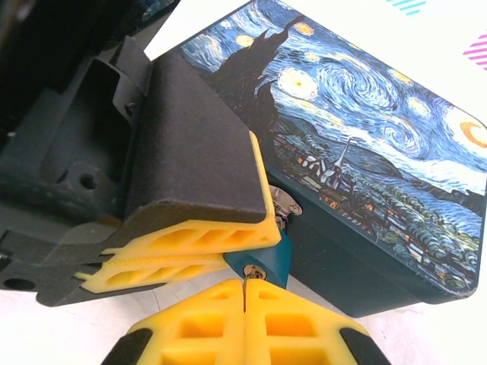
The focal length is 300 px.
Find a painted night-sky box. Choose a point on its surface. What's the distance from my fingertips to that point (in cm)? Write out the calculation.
Where the fingertips would meet: pixel (244, 296), depth ≈ 9.3 cm
Painted night-sky box: pixel (384, 151), depth ≈ 14.6 cm
Ahead = object depth − fingertip depth = 14.6 − 9.3 = 5.3 cm
Right of the fingertips ≈ 7.0 cm
Down from the fingertips ≈ -5.1 cm
Straight-line distance = √(ahead² + right² + down²) = √(5.3² + 7.0² + (-5.1)²) = 10.2 cm
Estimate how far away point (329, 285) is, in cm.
16.3
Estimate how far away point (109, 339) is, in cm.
14.2
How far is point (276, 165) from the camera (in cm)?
12.5
